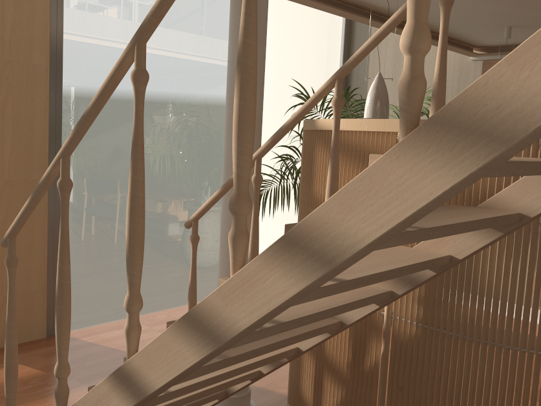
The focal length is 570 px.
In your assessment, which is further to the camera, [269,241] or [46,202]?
[269,241]

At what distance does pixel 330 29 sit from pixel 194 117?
2.14 metres

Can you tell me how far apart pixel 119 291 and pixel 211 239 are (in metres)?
1.03

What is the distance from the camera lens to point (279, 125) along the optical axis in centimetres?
580

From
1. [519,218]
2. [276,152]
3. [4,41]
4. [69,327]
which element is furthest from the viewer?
[276,152]

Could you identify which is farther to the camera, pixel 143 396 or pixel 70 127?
pixel 70 127

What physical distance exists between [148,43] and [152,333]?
2286 mm

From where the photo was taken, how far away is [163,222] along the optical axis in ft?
16.0

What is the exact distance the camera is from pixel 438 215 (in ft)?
5.26

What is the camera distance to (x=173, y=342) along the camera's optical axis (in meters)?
1.48

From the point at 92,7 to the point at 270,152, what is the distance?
2.26 metres

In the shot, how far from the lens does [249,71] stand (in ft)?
4.19

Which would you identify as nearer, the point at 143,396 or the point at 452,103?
the point at 452,103

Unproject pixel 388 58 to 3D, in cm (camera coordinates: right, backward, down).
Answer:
(126, -615, -155)

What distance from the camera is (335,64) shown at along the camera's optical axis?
636cm

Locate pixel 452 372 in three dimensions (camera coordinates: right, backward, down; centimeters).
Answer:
(67, -215, 63)

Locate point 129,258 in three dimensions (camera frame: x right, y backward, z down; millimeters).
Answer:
(-400, -1619, 157)

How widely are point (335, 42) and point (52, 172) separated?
4.92m

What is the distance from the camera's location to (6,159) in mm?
3813

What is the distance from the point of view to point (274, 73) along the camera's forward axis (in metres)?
5.66

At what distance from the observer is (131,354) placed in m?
1.66

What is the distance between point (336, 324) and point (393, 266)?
607mm

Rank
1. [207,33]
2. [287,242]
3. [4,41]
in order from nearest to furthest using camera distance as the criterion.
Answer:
[287,242] < [4,41] < [207,33]
